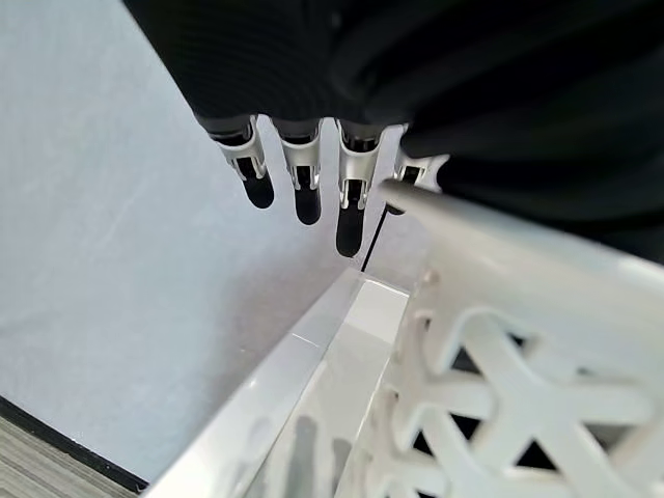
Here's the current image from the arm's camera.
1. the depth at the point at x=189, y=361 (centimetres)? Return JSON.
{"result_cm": 63.5}
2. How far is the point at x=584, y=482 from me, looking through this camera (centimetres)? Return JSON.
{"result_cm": 6.1}
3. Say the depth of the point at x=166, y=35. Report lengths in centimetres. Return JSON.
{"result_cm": 7.1}
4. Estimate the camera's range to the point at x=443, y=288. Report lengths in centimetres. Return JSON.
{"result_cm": 8.3}
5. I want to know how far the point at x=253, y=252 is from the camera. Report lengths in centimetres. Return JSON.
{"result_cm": 56.6}
